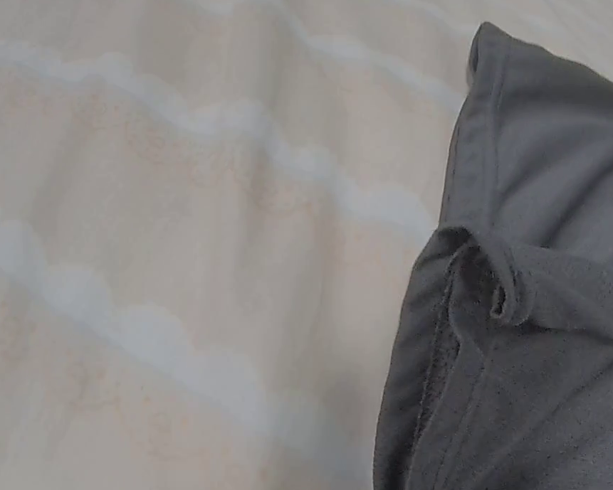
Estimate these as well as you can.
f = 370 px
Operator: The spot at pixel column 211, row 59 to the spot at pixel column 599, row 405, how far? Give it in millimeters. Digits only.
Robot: 201
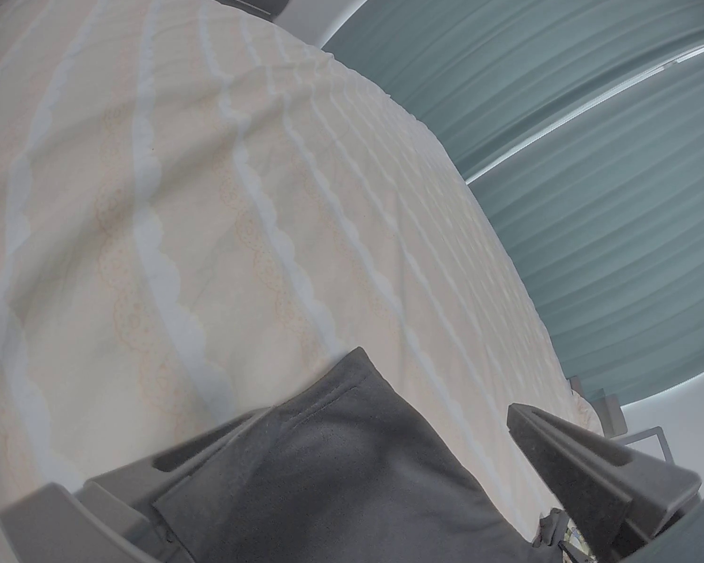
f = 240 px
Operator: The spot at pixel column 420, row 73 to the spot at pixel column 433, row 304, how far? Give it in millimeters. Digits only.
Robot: 1579
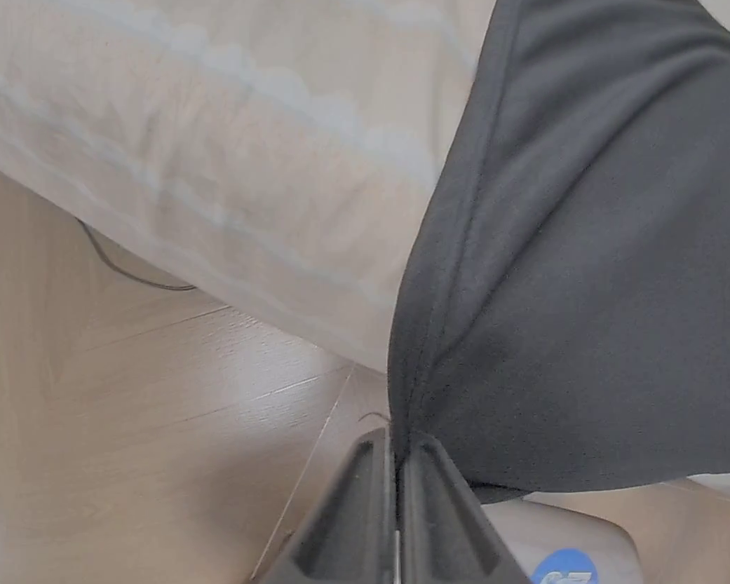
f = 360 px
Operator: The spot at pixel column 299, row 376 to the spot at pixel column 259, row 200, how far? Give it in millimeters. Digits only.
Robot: 417
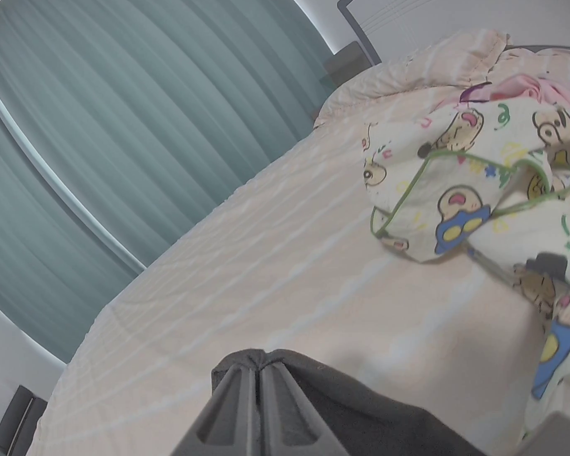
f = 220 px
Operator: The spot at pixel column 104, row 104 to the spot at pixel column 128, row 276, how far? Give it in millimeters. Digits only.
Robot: 1090
